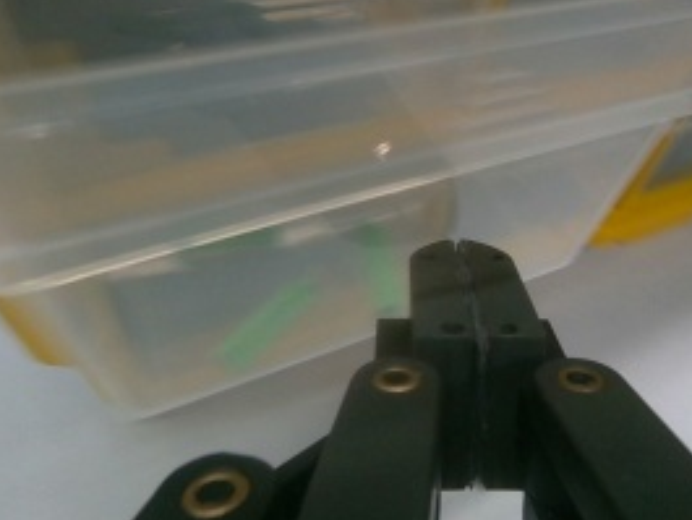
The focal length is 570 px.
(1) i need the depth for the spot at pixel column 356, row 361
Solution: 25.6 cm
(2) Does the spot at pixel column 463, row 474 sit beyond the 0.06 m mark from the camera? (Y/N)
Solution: Y
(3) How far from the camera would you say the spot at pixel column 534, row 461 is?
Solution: 7.3 cm
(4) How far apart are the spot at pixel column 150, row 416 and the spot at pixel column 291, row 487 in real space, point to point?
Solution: 19.0 cm
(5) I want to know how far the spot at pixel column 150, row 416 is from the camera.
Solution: 23.4 cm
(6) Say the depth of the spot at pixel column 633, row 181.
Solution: 27.3 cm
